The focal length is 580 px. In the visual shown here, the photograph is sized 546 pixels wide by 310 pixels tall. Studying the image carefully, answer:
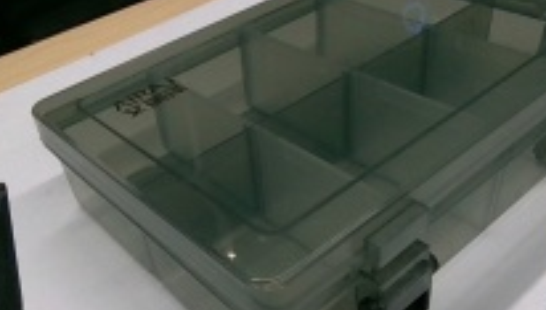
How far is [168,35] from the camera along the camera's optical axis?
365 millimetres

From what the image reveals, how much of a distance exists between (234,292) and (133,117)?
106 millimetres

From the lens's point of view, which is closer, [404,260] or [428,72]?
[404,260]

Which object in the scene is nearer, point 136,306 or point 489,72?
point 136,306

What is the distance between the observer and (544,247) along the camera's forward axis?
196 millimetres

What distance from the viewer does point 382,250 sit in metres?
0.140

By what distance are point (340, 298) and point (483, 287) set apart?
6.5 centimetres

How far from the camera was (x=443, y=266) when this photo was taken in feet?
0.629

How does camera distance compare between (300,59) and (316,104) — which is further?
(300,59)

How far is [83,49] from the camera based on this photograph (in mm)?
407

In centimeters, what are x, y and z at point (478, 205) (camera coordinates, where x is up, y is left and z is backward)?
(-1.7, -6.6, -18.8)

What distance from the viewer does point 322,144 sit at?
226 millimetres

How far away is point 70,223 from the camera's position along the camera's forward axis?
0.740ft

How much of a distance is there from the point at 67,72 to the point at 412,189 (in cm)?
24.9

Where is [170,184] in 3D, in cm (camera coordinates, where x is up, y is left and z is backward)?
(-0.8, 2.9, -16.3)

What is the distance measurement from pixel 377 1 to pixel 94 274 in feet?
0.636

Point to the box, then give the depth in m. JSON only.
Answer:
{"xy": [348, 136], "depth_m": 0.233}

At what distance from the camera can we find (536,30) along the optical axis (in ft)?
0.851
